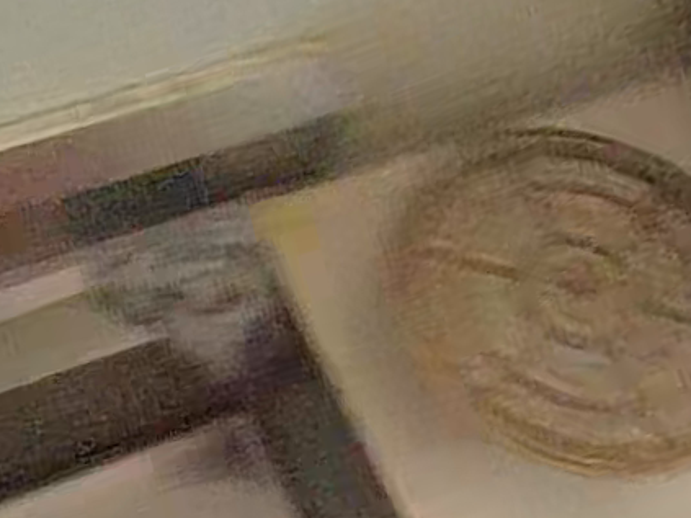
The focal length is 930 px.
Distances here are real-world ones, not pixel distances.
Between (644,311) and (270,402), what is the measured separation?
1.022 ft

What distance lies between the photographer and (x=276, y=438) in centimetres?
79.6

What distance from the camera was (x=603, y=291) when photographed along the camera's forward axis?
63.1cm

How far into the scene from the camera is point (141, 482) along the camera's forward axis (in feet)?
2.497

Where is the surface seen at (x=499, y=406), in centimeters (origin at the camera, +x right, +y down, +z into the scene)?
(8.9, 8.9, 57.5)

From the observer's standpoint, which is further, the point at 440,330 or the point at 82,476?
the point at 82,476

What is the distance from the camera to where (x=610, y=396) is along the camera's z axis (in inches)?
23.44

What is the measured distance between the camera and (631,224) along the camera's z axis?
26.17 inches

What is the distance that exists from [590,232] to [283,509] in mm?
339

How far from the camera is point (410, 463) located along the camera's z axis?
60.5 centimetres

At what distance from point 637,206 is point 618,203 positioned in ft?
0.040

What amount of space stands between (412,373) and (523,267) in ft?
0.327

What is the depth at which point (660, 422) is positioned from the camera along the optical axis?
0.600 meters

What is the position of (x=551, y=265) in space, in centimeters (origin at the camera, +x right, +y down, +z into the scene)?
(12.8, 0.7, 64.1)

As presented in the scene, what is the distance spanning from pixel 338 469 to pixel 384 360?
208 millimetres

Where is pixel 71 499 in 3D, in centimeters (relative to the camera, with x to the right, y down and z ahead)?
(-22.8, 20.0, 73.5)

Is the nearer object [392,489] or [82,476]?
[392,489]

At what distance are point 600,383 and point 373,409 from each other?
0.450 ft

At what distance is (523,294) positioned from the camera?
0.625 metres

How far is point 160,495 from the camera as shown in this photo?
76.7 cm
